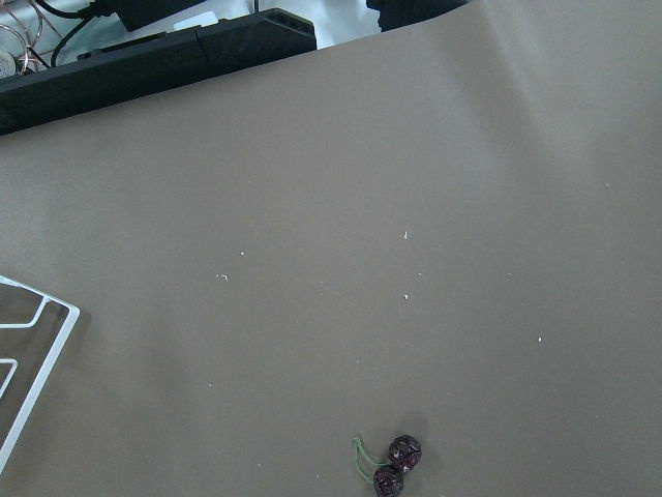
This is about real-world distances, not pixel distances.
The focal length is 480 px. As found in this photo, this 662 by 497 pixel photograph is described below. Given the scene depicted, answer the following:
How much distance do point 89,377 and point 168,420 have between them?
77 mm

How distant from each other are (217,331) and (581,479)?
0.319m

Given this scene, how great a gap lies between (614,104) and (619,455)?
0.313 meters

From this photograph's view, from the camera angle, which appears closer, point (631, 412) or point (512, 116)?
point (631, 412)

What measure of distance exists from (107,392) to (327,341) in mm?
189

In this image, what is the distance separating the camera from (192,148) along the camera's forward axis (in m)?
0.449

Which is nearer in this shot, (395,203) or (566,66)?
(395,203)

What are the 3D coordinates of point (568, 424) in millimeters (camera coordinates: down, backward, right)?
(141, -391, 193)

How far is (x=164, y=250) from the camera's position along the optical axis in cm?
42.8

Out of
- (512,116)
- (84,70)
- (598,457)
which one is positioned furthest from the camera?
(512,116)

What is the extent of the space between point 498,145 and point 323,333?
236 millimetres

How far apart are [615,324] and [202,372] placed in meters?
0.353

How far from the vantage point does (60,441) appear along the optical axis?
0.394 m

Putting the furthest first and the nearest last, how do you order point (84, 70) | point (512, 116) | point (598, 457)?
point (512, 116) → point (84, 70) → point (598, 457)

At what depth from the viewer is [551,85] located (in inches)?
18.05

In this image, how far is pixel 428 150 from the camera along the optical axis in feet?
1.462

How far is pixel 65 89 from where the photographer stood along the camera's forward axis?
0.430 m

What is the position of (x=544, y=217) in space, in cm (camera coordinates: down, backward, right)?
(-3.0, -43.0, 19.0)

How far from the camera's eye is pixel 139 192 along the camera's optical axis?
440 millimetres

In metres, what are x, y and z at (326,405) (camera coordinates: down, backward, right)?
(0.127, -0.397, -0.004)

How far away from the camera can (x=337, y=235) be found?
42.9cm

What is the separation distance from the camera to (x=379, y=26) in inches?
22.66

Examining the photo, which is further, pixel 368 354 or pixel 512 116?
pixel 512 116
